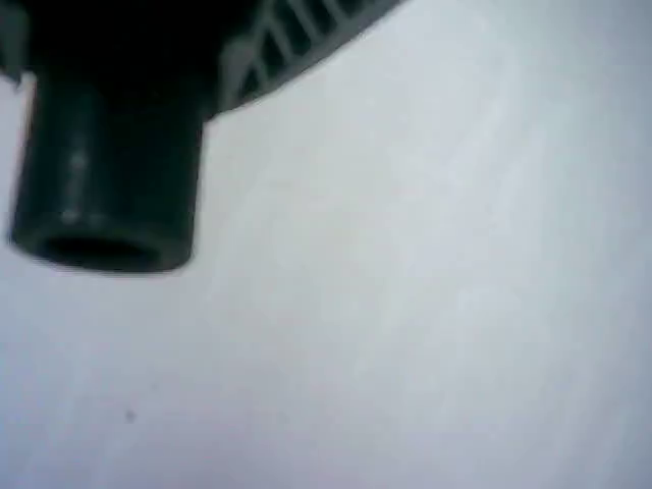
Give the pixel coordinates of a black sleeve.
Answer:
[107, 177]

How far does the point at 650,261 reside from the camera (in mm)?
264
